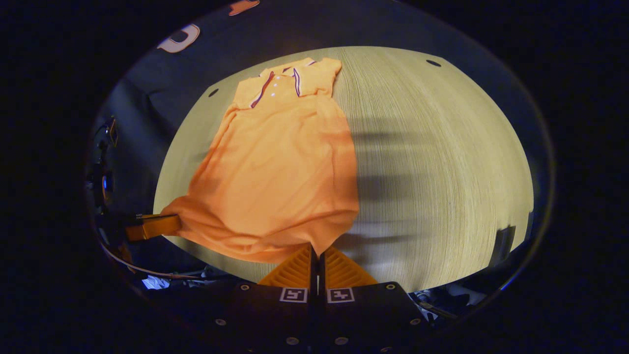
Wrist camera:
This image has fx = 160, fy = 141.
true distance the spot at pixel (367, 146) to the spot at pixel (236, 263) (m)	0.256
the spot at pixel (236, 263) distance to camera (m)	0.177
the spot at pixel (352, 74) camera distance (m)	0.254
